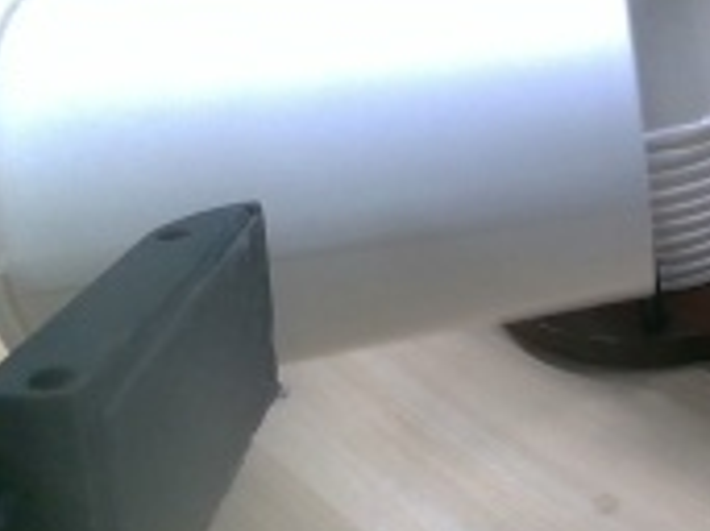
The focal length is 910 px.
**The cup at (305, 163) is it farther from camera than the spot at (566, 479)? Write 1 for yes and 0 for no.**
0

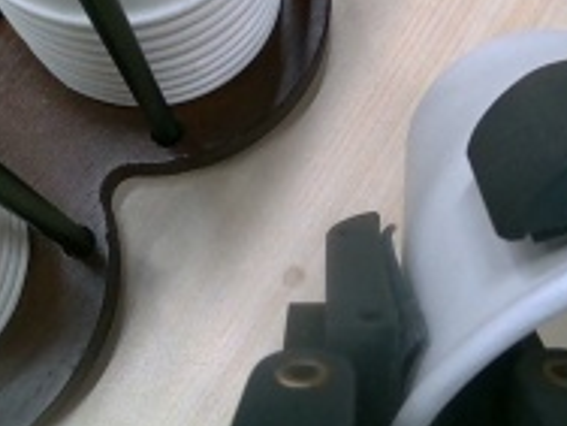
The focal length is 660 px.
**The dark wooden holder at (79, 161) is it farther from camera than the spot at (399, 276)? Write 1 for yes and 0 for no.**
1

